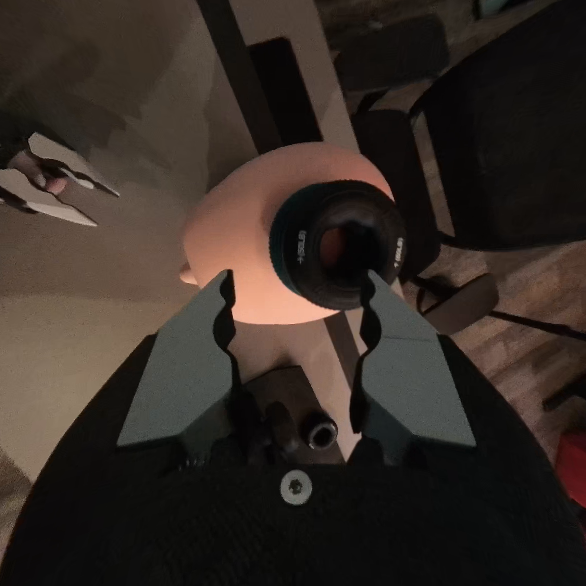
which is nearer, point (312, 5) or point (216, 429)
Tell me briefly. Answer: Point (216, 429), by the look of it.
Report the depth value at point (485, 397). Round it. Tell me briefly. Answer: Approximately 0.07 metres.
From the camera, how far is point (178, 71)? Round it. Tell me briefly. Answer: That's 0.43 metres.
